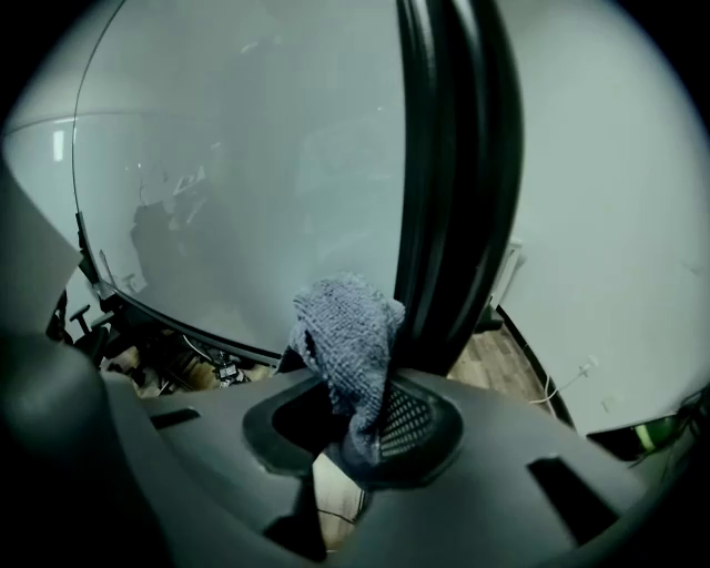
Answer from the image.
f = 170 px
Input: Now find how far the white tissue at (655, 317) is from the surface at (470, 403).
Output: No white tissue in this image.
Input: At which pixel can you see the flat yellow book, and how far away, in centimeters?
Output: Not found.
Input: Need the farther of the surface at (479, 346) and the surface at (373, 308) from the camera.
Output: The surface at (479, 346).
